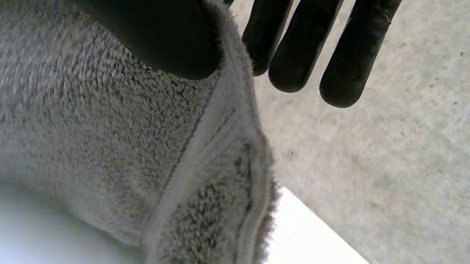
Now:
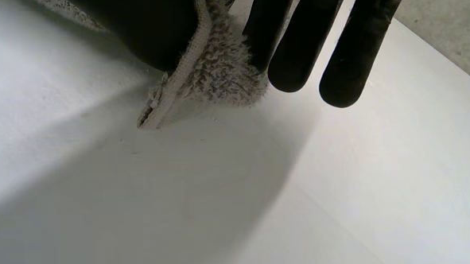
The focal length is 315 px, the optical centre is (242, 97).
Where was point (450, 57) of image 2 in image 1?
[372, 263]
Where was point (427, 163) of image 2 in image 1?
out of view
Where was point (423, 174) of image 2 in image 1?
out of view
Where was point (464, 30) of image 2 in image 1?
[380, 241]
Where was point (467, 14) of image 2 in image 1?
[380, 228]
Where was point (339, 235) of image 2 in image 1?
out of view
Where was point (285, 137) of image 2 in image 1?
out of view
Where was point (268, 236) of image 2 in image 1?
out of view
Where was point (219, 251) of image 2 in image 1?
out of view
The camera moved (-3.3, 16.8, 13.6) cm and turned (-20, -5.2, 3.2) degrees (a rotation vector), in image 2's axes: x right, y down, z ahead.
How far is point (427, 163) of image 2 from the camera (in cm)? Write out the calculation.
In image 1: out of view, so can't triangulate
Estimated depth ≈ 24.9 cm
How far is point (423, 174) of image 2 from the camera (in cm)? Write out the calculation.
In image 1: out of view, so can't triangulate
Estimated depth ≈ 23.5 cm
